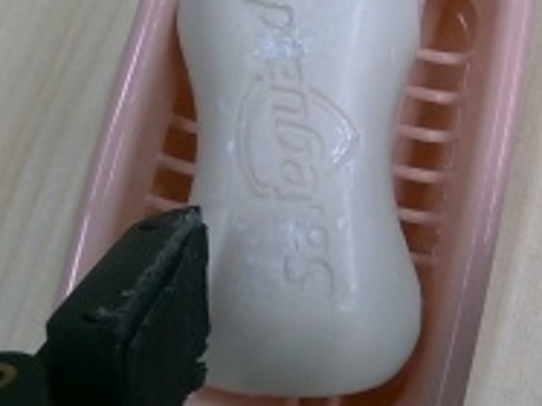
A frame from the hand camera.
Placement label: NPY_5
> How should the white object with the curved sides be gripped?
Gently, at its narrow middle
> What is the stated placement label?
The label is NPY_5
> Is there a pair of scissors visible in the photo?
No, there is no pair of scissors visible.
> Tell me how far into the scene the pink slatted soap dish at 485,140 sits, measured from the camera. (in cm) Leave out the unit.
12.8
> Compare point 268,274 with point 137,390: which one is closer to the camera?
point 137,390
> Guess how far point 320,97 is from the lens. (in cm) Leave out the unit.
11.9
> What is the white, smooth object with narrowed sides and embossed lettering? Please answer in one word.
Soap
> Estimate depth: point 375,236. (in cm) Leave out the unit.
11.5
